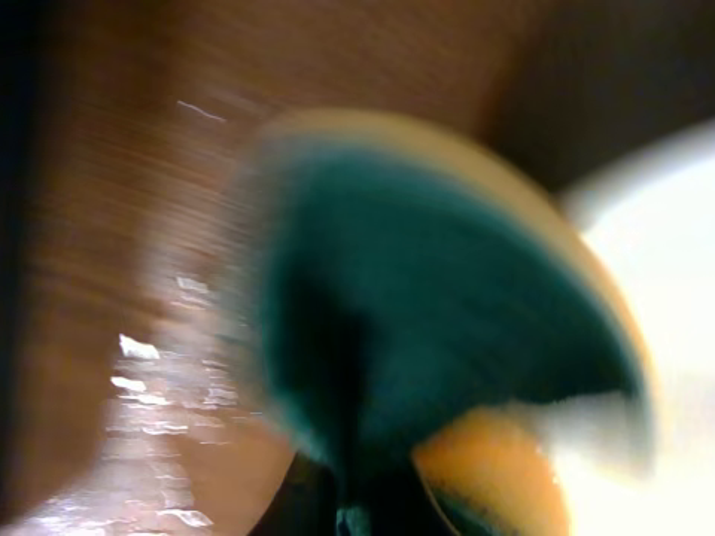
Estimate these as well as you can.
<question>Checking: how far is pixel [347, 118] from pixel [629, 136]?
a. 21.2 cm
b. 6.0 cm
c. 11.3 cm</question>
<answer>b.</answer>
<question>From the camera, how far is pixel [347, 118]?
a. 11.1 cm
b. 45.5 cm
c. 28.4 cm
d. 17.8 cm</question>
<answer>a.</answer>
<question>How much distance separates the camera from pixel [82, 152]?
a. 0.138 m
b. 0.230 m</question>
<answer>a.</answer>
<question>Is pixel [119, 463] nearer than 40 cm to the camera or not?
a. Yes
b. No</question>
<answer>a.</answer>
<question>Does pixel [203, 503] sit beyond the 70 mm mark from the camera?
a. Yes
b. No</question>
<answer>a.</answer>
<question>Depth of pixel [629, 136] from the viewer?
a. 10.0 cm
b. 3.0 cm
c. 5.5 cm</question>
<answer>a.</answer>
